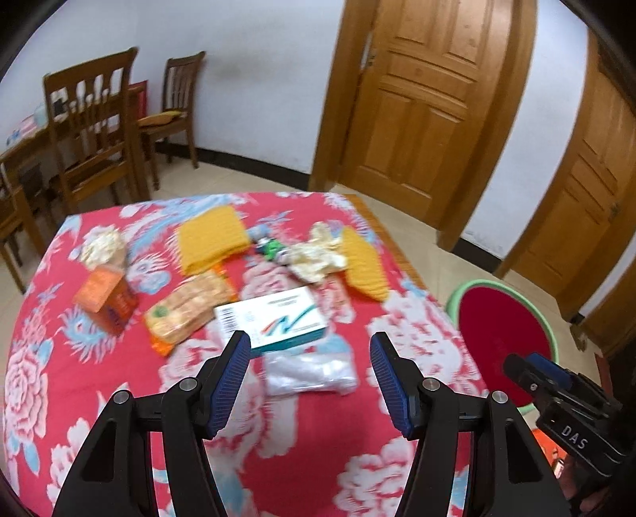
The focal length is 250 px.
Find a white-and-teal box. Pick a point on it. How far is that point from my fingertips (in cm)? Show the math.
Where the fingertips would meet: pixel (312, 336), depth ≈ 13.1 cm
White-and-teal box: pixel (274, 318), depth ≈ 20.7 cm
Forward = object depth - fingertip depth = 20.7 - 13.1 = 7.6 cm
Right of the fingertips ≈ -3.3 cm
Down from the fingertips ≈ 0.5 cm
Straight-line distance = sqrt(forward^2 + right^2 + down^2) = sqrt(7.6^2 + (-3.3)^2 + 0.5^2) = 8.3 cm
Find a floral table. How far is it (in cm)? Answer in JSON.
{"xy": [310, 469], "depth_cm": 13.9}
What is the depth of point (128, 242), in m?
0.263
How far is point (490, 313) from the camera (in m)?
0.393
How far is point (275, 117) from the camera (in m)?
1.280
